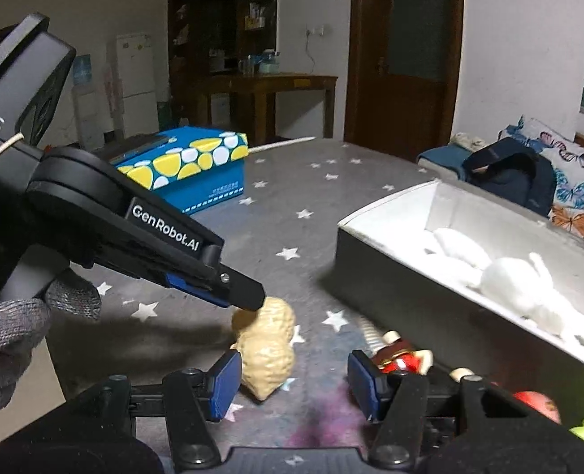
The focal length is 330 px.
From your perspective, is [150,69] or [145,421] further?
[150,69]

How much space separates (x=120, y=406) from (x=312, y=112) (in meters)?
2.87

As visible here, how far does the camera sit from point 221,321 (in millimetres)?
266

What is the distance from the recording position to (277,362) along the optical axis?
0.19 metres

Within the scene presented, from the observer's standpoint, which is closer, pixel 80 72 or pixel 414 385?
pixel 414 385

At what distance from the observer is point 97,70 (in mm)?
3403

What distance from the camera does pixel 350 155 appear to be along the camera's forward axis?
695 mm

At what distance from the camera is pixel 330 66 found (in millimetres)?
2410

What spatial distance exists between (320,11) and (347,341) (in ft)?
9.13

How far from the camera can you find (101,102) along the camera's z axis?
11.900 feet

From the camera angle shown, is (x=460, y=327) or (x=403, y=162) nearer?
(x=460, y=327)

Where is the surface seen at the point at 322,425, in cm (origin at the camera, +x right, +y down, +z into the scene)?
(2.0, 11.8, 18.5)

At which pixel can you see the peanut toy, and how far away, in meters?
[269,347], 0.188 meters

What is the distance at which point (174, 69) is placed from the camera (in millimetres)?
4064

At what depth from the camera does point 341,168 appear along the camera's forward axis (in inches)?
24.12

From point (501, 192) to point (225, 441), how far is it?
132.4 centimetres

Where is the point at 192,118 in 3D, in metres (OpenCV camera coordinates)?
(-1.297, -1.591, 4.074)

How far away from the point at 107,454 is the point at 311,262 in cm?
30.5

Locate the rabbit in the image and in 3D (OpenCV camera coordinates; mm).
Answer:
(518, 289), at (196, 40, 237)
